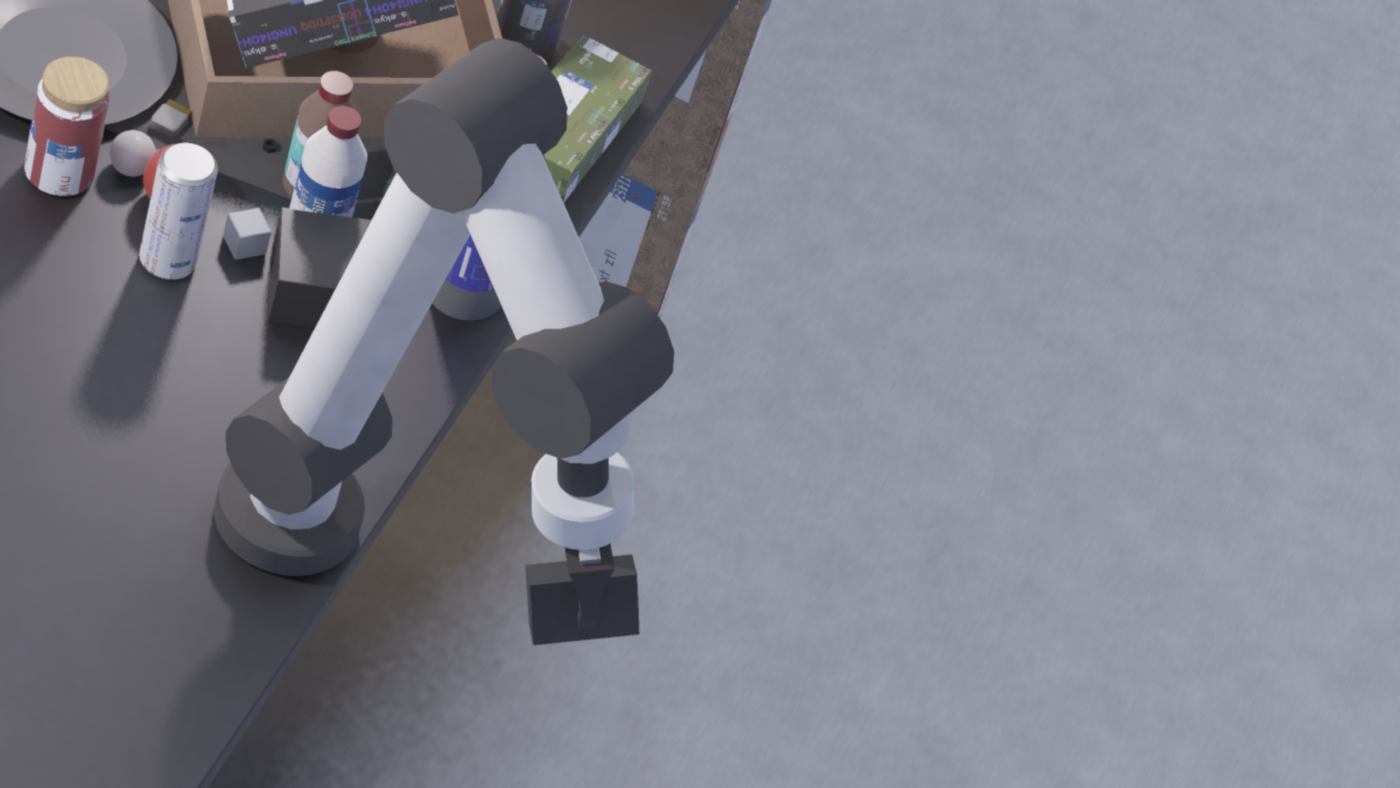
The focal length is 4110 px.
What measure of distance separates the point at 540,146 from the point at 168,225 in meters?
0.639

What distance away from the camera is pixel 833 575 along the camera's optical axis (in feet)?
15.536

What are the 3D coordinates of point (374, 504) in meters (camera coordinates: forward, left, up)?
(3.671, 0.291, -0.099)

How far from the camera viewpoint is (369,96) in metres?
3.924

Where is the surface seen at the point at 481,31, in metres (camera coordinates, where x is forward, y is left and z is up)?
(4.035, 0.215, 0.356)

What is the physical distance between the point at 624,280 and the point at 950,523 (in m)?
0.481

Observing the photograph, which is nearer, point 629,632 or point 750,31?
point 629,632

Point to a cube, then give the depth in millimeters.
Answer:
(247, 233), 3805 millimeters

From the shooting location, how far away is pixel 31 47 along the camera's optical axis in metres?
3.933

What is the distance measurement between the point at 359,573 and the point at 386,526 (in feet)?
0.256

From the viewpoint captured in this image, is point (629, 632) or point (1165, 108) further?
point (1165, 108)

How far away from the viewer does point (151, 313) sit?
12.319 feet

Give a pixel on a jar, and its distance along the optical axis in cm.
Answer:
(67,126), 374.7 cm

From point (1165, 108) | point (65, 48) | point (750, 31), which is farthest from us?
point (1165, 108)

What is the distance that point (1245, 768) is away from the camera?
4695mm

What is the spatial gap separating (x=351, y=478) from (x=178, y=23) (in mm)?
587

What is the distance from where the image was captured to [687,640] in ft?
15.156

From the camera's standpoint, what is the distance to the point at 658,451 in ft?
15.732

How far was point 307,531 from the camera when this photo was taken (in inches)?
141.20
